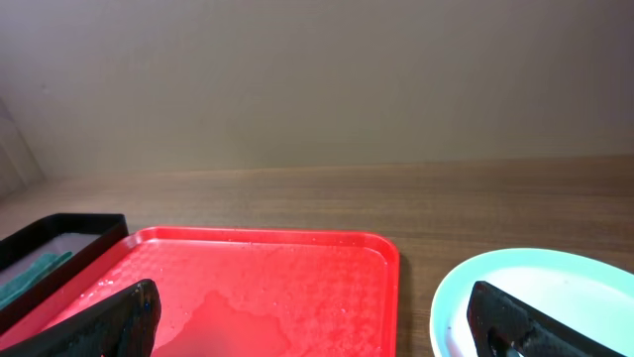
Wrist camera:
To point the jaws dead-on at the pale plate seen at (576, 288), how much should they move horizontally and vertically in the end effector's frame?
right: 23.3 cm / down: 13.7 cm

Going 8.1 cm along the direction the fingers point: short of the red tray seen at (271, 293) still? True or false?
true

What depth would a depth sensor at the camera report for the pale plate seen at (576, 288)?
around 28.5 cm

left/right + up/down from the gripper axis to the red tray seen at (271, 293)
left: 4.8 cm / down: 19.2 cm

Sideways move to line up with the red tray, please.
left: 4.8 cm

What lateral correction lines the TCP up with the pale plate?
right: 23.3 cm

